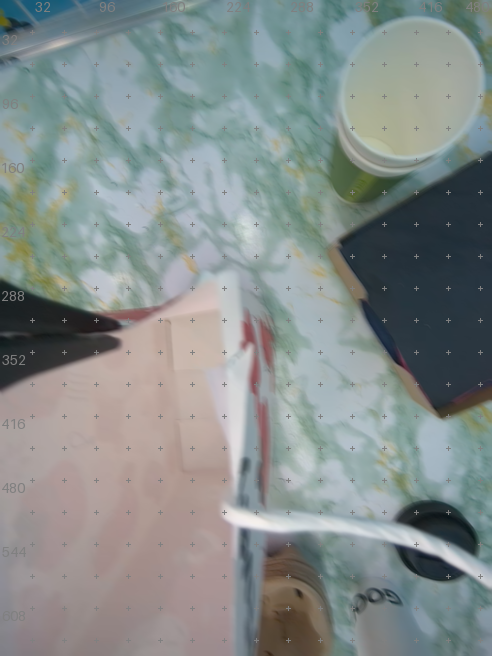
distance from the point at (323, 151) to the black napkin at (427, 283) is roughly 7.2 inches
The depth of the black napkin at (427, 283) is 10.3 inches.
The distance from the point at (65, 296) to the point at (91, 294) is 1.3 inches.
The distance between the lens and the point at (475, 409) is 12.5 inches.
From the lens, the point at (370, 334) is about 12.6 inches away.
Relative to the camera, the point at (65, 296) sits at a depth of 13.9 inches.
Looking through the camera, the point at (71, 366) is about 7.8 inches away.
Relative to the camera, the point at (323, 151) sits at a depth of 12.0 inches.
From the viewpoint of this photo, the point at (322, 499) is 13.7 inches away.
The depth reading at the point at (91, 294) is 13.8 inches.
